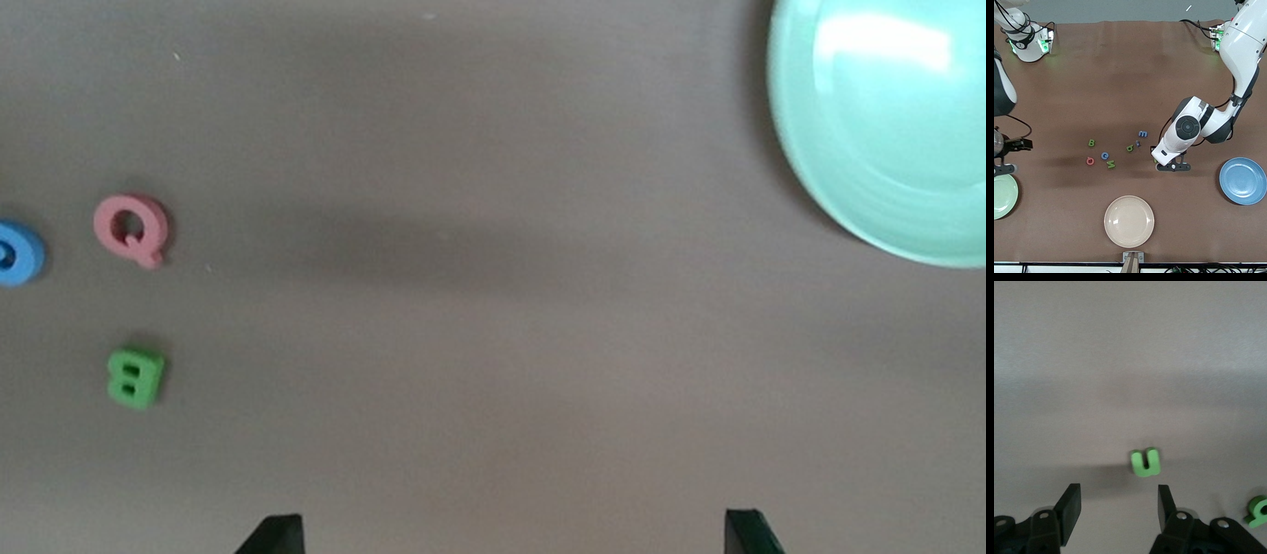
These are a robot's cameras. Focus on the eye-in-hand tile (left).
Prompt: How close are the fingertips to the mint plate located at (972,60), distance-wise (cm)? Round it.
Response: 30cm.

